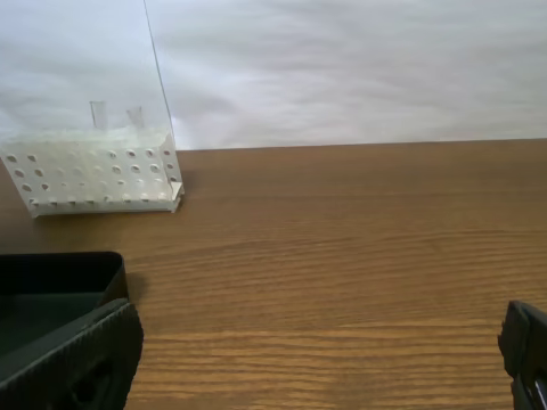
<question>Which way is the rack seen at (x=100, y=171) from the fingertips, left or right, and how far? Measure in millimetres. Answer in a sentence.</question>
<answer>The left/right gap between the gripper fingers and the rack seen at (x=100, y=171) measures 278 mm left.</answer>
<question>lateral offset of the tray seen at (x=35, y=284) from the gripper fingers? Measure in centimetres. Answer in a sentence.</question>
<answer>The lateral shift required before the jaws line up with the tray seen at (x=35, y=284) is 26.5 cm left.</answer>
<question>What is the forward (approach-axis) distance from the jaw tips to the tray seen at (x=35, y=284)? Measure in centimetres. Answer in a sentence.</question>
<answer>The forward distance from the fingertips along the gripper's pointing direction to the tray seen at (x=35, y=284) is 15.2 cm.</answer>
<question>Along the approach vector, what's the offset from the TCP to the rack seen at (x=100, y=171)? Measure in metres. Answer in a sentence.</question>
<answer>Depth-wise, along the approach, the rack seen at (x=100, y=171) lies in front of the fingers by 0.300 m.</answer>
